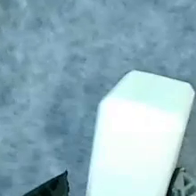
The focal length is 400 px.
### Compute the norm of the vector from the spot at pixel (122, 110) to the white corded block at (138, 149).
12 mm.

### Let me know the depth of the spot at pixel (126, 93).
106 mm.

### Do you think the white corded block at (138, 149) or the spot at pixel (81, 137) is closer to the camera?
The white corded block at (138, 149).

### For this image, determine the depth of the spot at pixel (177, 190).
113 mm.

